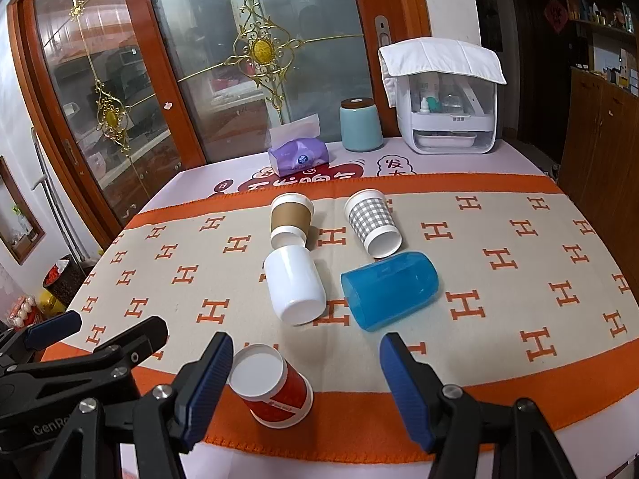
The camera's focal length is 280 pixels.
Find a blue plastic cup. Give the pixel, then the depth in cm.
(389, 290), 28.3cm
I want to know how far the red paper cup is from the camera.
About 20.9cm.
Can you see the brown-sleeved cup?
Yes.
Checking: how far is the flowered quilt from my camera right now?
No flowered quilt visible.
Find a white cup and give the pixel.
(294, 283)
